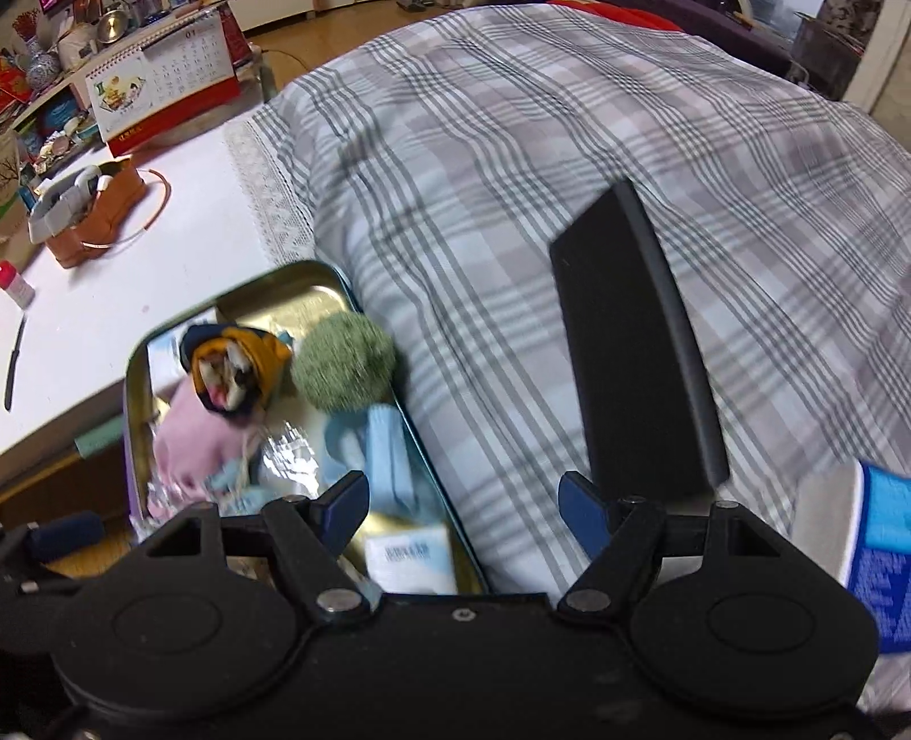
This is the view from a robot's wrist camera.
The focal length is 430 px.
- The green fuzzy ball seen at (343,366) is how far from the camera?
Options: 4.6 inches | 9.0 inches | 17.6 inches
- 9.0 inches
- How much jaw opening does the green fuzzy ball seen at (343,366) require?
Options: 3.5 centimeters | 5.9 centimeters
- 5.9 centimeters
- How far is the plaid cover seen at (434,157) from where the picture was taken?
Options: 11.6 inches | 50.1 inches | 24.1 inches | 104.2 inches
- 11.6 inches
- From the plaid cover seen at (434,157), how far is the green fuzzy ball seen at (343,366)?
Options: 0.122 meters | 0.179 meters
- 0.179 meters
